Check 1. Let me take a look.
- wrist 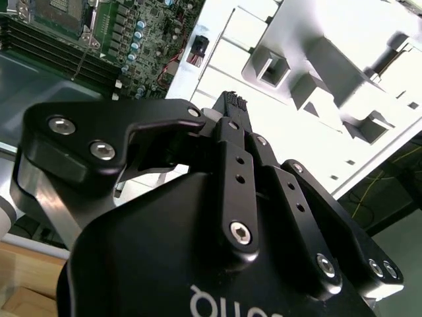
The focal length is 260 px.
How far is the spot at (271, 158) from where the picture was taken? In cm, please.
about 12.8 centimetres
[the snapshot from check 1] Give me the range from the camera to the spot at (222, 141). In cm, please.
about 10.9 centimetres
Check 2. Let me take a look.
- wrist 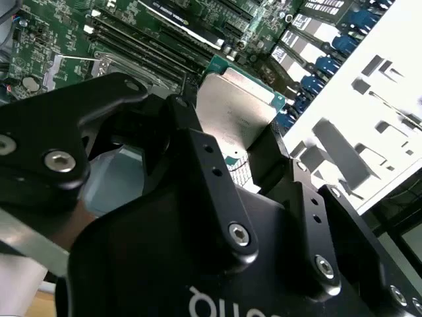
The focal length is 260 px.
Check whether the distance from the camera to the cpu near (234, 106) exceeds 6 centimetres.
yes
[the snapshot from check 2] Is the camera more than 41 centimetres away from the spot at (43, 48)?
no
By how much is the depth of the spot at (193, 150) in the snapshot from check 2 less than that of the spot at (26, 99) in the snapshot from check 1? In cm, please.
20.6 centimetres
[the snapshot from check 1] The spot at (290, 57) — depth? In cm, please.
about 32.8 centimetres
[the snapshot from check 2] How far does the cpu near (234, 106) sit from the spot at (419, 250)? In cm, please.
about 161.5 centimetres
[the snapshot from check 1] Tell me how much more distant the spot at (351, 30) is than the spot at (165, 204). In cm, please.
about 22.7 centimetres
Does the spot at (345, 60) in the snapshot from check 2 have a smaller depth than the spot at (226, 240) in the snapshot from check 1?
no
